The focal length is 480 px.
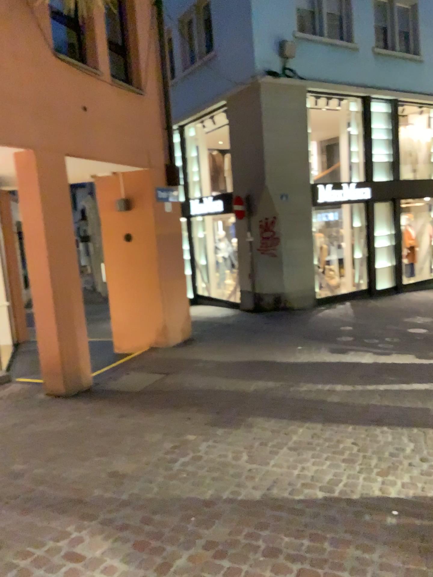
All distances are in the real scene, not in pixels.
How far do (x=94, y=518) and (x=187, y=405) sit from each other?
6.51 feet

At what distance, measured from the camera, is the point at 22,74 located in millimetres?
4676

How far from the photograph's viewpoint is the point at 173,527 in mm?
2607

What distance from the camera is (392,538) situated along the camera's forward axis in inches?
95.6

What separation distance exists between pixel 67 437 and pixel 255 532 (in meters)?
1.98

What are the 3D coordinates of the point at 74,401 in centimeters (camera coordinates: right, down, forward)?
(-142, 120, 486)

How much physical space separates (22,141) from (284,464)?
3751mm

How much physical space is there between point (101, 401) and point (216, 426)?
4.54 feet

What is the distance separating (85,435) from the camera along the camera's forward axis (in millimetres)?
3961

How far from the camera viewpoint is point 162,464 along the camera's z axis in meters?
3.37

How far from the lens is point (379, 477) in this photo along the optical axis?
3.07 metres

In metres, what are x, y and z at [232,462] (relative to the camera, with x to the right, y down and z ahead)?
(0.12, 1.26, 3.37)

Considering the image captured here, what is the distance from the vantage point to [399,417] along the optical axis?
408 cm

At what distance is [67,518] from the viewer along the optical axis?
272 centimetres

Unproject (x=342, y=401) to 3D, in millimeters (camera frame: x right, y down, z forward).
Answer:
(1205, 1128, 4562)

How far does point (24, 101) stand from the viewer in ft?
15.4
